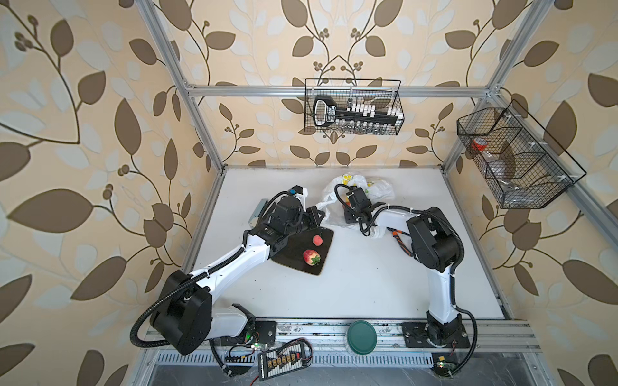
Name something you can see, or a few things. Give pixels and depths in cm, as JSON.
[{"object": "small red fake fruit", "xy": [317, 240], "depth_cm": 92.8}, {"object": "red fake strawberry", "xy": [312, 258], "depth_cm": 86.2}, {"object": "black tool in basket", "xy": [326, 112], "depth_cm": 85.8}]
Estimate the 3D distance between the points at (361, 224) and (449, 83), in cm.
67.2
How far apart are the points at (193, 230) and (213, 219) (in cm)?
10.5
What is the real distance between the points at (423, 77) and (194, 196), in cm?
105.1
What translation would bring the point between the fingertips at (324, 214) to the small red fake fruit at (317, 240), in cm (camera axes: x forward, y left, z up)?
10.9, 2.5, -11.3
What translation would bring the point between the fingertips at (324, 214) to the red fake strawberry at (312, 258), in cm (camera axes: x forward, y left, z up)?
4.2, 4.3, -16.4
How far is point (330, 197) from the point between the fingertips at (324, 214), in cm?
6.9
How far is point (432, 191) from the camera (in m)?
1.147
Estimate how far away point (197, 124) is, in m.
1.037
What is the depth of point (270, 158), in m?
1.227
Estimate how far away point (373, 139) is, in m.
1.140
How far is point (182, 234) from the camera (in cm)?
95.8
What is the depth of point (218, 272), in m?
0.470
